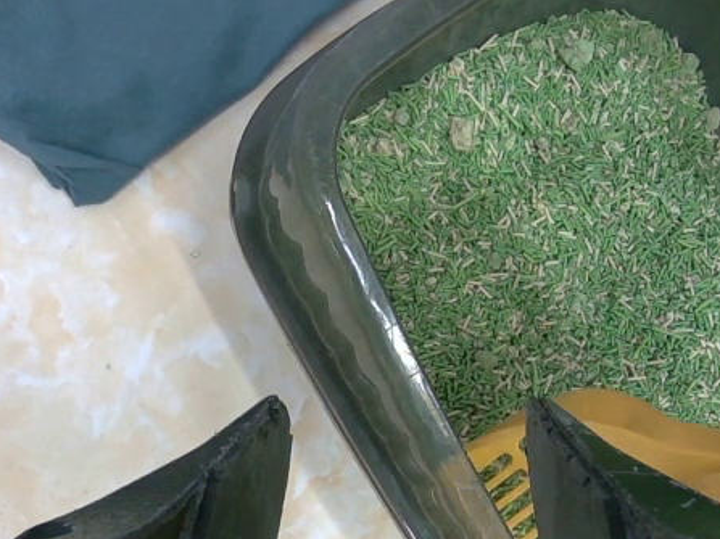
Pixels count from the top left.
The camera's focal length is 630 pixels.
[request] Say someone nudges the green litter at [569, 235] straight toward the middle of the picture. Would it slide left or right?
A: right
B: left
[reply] B
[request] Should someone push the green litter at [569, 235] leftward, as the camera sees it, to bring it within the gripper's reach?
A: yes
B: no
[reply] A
